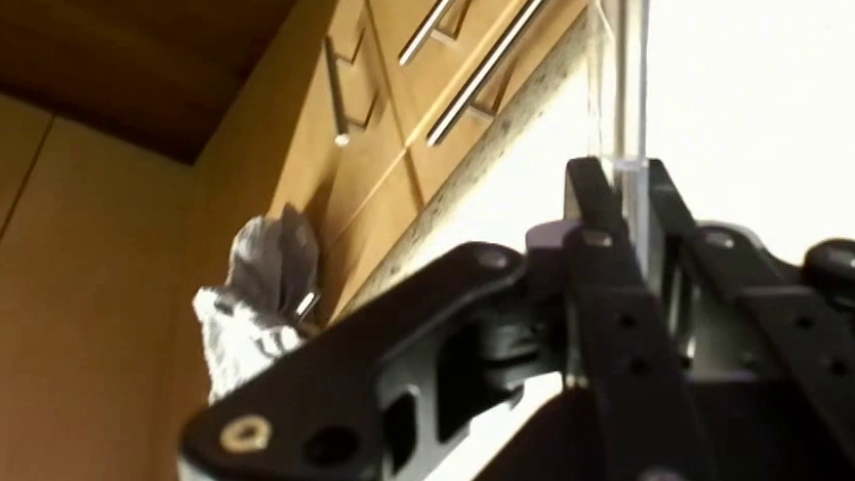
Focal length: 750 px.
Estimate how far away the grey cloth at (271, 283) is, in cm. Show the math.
Real size ≈ 13.9 cm
Opposite edges: (210, 375), (310, 227)
Size in pixels = √((310 - 210)² + (375 - 227)²) = 179 px
Distance from the camera = focal length × real size / size in pixels = 750 × 13.9 / 179 = 58.2 cm
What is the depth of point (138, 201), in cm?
112.8
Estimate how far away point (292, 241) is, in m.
0.642
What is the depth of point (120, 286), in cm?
96.6
